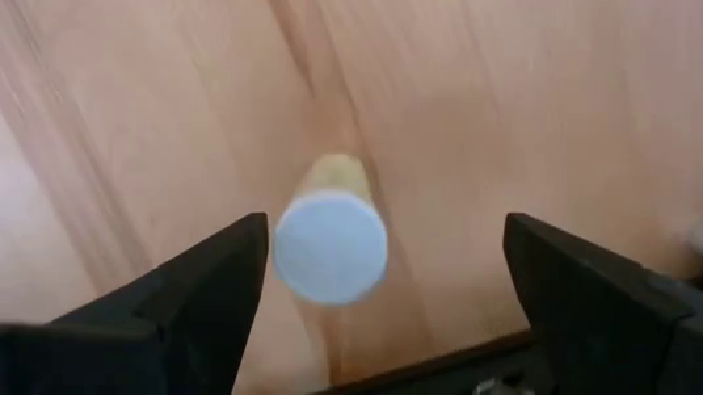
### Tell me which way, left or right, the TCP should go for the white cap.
Left.

